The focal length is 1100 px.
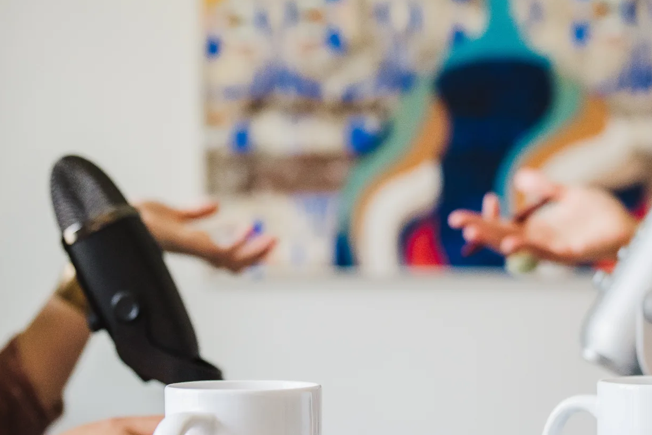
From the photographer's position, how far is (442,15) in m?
2.62

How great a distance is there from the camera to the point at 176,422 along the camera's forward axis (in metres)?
0.62

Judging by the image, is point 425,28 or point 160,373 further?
point 425,28

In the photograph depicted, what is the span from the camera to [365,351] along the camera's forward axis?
2.63 meters

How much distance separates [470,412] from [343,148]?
0.70 meters

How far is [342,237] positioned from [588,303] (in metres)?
0.62

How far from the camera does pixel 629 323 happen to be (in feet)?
3.16

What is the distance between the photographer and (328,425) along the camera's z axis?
102 inches

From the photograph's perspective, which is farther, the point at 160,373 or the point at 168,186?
the point at 168,186

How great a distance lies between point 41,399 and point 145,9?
4.95 ft

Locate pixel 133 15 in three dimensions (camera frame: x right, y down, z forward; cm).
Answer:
(-46, -48, 268)

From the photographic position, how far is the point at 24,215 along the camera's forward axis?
8.77 ft

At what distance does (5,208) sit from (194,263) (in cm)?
48

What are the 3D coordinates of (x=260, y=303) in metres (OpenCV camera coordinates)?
(-0.16, 0.21, 2.63)

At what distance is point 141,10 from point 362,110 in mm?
577

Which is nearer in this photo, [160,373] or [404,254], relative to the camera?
[160,373]

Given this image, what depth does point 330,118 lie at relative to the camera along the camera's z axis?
2624 millimetres

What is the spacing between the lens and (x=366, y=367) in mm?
2628

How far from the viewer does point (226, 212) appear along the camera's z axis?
2639mm

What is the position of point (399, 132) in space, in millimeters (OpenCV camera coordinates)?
(173, -199, 2607)

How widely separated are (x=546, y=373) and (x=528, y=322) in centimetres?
13
